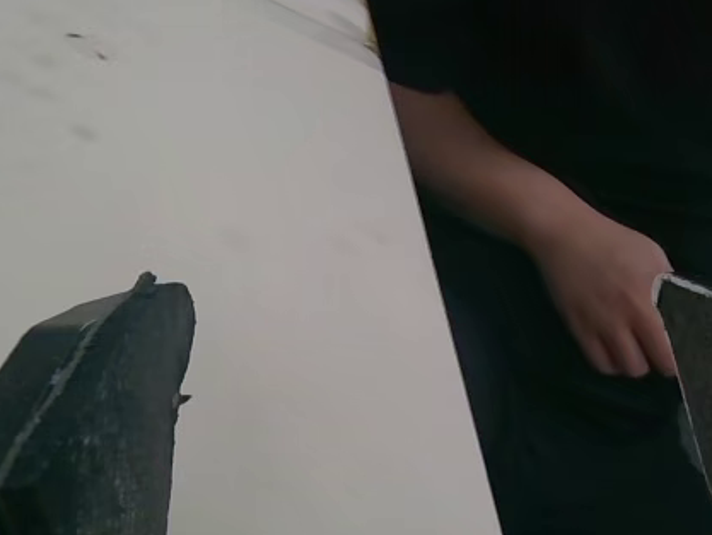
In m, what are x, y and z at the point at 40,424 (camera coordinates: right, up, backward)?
(-0.028, -0.014, -0.060)

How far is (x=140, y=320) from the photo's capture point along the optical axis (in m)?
0.080

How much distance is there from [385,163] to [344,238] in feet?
0.250

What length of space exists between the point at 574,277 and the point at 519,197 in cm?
8.1

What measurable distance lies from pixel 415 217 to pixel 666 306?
0.582 ft

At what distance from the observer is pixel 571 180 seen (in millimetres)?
618

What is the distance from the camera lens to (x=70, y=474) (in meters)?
0.060

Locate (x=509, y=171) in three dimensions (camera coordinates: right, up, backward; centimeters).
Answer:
(13.1, 8.1, -57.4)

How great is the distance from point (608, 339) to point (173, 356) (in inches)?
19.57

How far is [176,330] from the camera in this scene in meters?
0.098

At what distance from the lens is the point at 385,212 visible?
0.262m

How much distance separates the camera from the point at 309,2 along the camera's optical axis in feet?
1.337

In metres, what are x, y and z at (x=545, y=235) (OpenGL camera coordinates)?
(0.156, 0.027, -0.552)

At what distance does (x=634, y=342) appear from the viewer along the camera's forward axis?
1.735 ft

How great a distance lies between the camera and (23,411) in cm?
6.2

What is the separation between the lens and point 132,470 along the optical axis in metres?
0.074
